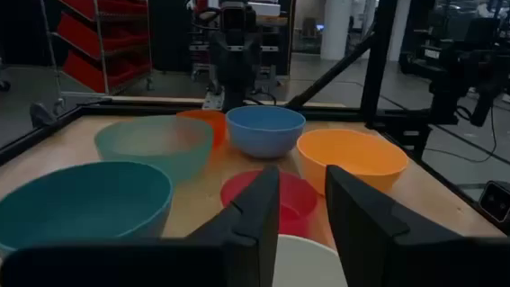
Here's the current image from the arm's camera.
Would you say the large orange bowl at (x=362, y=152) sits to the right of the claw? True or false? Answer: True
To reach the green bowl at (x=165, y=142), does the red bowl at (x=298, y=193) need to go left or right, judging by the image? Answer: Left
Should the gripper go up or down in the frame to retreat from the red bowl at (x=298, y=193)? Answer: Up
Is the light blue bowl at (x=265, y=139) found to the left or right of the large orange bowl at (x=362, y=152) in this wrist-cam image? Answer: Left
